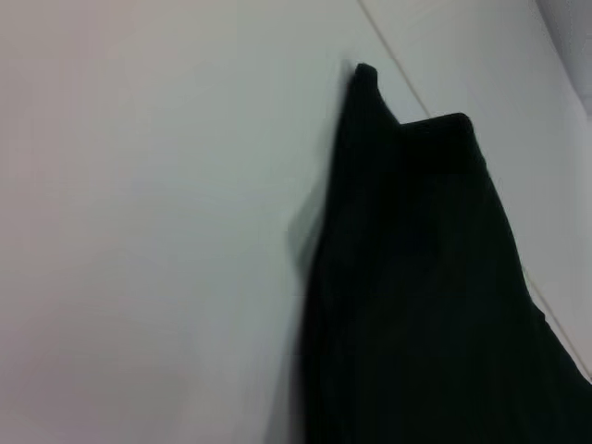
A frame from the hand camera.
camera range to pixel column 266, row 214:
208 mm
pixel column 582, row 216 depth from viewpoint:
688 mm
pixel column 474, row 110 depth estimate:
448 mm
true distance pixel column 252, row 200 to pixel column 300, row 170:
36 mm
